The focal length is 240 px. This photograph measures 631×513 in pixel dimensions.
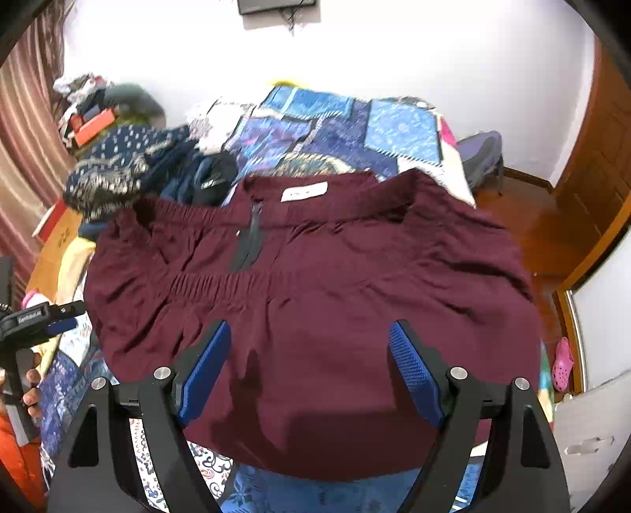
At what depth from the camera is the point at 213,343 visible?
9.2 centimetres

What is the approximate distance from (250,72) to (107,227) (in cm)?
126.1

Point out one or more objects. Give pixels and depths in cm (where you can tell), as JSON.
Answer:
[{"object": "quilt", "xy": [335, 122], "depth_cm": 52.2}, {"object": "maroon garment", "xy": [316, 316]}]

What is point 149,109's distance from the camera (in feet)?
3.596

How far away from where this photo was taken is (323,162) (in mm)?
362

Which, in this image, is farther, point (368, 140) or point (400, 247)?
point (368, 140)

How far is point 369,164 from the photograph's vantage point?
43.9cm

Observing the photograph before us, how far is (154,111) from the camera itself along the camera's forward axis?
45.26 inches

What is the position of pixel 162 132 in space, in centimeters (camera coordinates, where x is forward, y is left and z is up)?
(36.0, 28.0, 24.9)

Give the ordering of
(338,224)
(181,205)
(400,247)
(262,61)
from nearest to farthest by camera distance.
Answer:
1. (400,247)
2. (338,224)
3. (181,205)
4. (262,61)

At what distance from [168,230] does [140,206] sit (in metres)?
0.063

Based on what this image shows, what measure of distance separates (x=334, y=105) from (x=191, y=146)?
14.91 inches

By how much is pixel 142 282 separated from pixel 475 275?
33.4 centimetres

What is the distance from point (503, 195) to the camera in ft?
3.754

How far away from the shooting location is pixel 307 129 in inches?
19.91

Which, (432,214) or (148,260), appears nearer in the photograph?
(432,214)

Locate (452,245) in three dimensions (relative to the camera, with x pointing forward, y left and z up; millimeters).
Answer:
(180, -123, 14)

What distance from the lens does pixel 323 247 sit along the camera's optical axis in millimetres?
241
